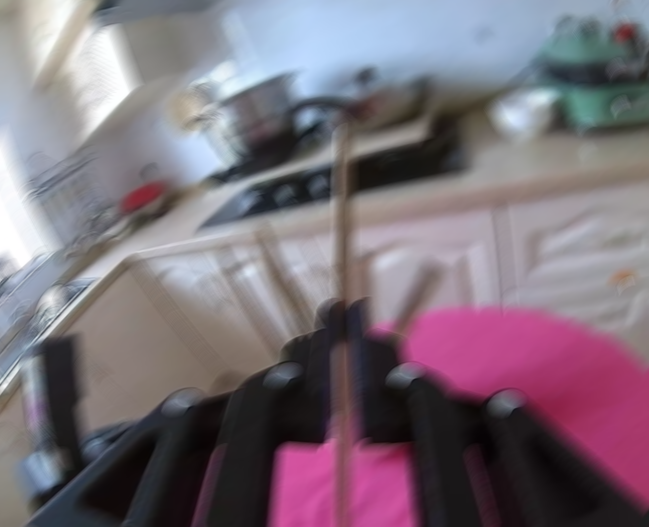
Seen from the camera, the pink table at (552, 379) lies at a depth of 27.7 cm.
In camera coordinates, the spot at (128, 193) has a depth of 160.6 cm.
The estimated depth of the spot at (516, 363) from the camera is 31.9 cm.
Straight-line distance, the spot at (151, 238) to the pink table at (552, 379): 127.7 cm.
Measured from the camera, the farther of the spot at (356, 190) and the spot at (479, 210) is the spot at (356, 190).
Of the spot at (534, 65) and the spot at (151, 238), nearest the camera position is the spot at (534, 65).
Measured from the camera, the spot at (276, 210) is 79.6 cm away.
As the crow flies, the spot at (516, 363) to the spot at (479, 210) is 29.7 cm.
